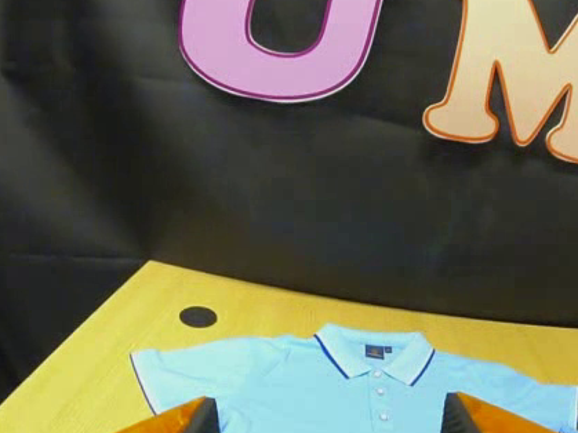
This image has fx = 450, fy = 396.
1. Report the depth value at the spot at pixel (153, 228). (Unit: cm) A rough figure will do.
about 68 cm
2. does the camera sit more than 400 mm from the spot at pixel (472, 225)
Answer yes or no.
yes
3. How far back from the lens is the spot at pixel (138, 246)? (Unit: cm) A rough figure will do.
about 69 cm
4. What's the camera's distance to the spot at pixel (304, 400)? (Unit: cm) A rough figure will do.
about 44 cm
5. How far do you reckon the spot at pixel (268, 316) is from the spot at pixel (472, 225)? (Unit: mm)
about 331 mm
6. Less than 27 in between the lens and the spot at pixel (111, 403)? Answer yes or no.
yes
